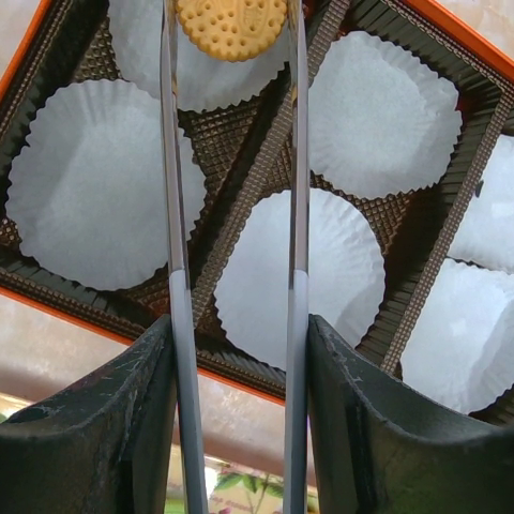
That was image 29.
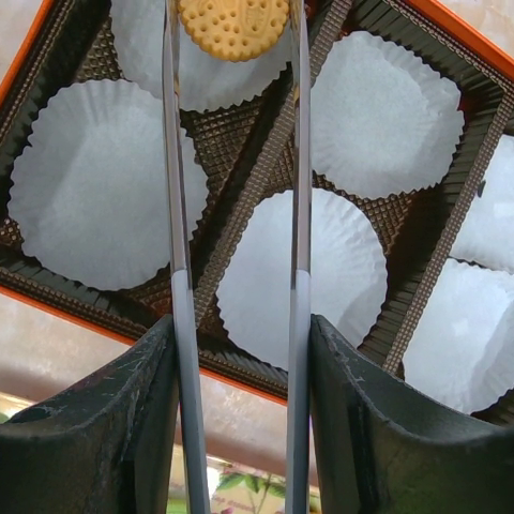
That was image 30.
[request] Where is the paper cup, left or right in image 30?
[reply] Left
